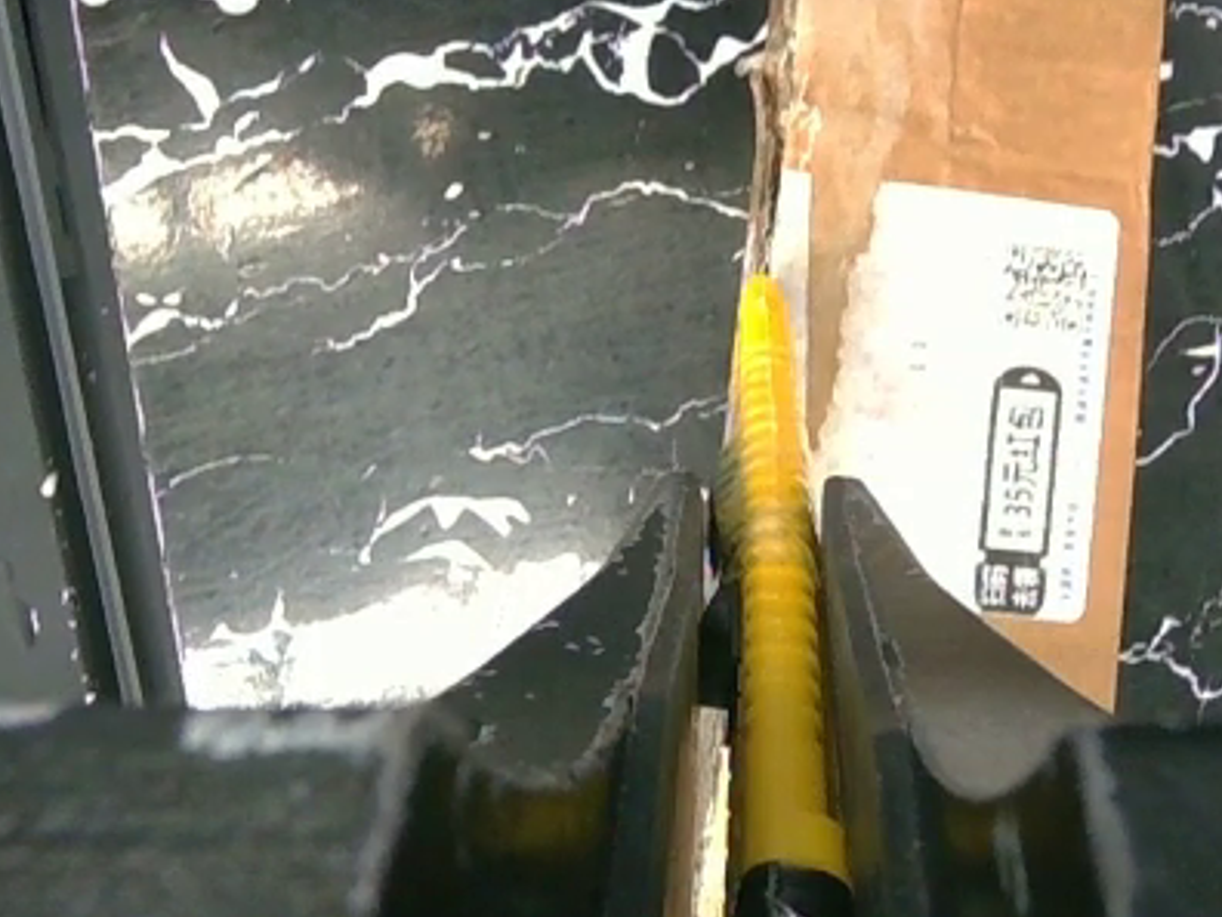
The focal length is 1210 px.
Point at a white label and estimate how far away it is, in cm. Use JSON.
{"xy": [982, 294], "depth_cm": 22.0}
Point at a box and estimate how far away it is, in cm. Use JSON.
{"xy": [961, 66], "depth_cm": 22.5}
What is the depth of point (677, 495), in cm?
13.2
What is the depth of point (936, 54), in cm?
22.4
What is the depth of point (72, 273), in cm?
28.5
